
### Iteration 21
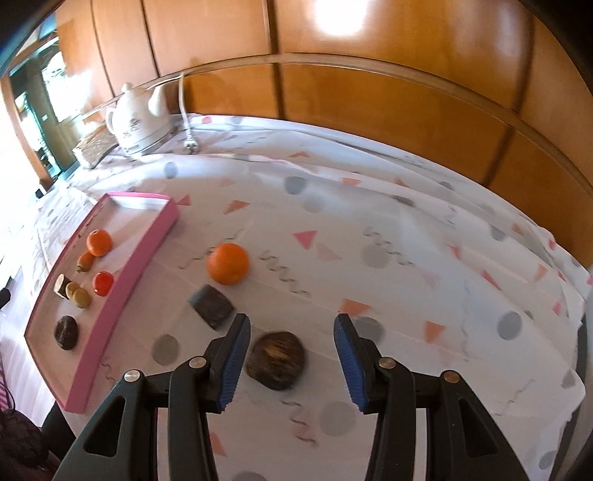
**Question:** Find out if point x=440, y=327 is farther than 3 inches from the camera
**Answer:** Yes

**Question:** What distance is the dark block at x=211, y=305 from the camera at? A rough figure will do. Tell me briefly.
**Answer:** Approximately 7 inches.

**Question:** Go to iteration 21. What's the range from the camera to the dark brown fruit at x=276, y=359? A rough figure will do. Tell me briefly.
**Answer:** 6 inches or so.


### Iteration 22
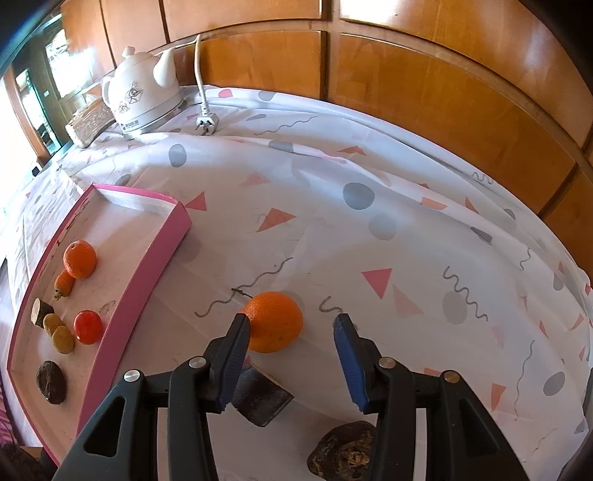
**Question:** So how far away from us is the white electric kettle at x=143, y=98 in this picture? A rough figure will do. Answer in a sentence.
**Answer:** It's roughly 11 inches from the lens.

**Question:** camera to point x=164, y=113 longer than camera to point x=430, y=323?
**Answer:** Yes

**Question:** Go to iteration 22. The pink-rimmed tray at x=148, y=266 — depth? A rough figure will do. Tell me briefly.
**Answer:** Around 6 inches.


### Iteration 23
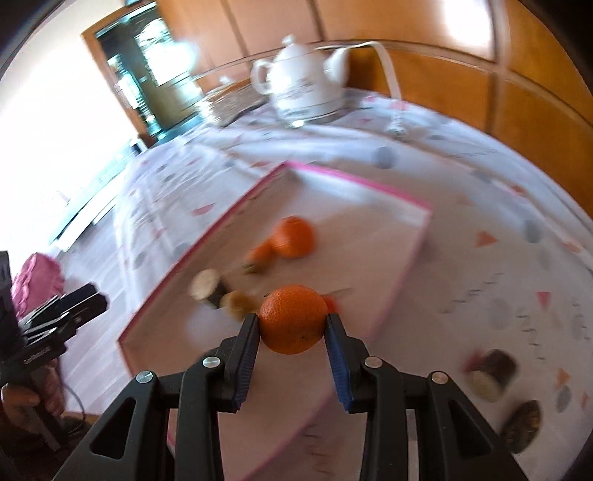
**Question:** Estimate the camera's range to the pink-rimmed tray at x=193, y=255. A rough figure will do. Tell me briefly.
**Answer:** 9 inches.


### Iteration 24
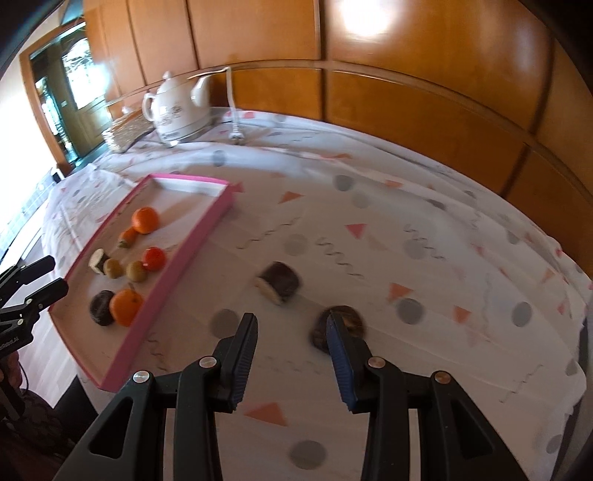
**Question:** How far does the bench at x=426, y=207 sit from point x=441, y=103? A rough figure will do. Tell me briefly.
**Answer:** Roughly 8 inches.

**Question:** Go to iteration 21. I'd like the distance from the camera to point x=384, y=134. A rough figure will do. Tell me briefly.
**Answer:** Maybe 12 inches.


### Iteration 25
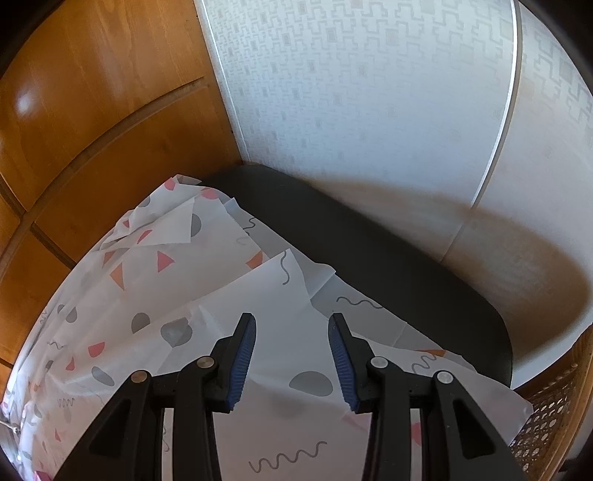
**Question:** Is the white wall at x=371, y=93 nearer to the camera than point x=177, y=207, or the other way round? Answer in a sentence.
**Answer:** The closer one is the white wall at x=371, y=93.

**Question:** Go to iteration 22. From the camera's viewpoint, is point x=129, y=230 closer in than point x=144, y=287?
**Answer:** No

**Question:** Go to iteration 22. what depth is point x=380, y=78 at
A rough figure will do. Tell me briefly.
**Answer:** Depth: 8 inches.

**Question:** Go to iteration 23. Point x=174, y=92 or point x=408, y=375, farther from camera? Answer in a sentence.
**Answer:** Point x=174, y=92 is the more distant one.

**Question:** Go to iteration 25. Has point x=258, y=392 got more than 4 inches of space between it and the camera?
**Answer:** Yes

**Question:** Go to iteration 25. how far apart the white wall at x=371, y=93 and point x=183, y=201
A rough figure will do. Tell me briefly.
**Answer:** Looks like 10 inches.

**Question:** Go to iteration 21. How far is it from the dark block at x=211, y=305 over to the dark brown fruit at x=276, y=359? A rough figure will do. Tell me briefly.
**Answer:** Close to 3 inches.

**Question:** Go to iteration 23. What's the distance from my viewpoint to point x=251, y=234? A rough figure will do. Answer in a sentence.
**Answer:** It's about 10 inches away.

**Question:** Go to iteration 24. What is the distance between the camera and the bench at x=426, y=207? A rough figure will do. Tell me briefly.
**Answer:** 11 inches, roughly.

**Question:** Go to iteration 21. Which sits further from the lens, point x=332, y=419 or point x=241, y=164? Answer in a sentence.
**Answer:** Point x=241, y=164 is the farther one.

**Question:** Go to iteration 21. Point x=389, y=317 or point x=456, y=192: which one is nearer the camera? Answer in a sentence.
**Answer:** Point x=389, y=317 is closest.

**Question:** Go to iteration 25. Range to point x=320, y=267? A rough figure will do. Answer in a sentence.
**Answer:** The depth is 9 inches.

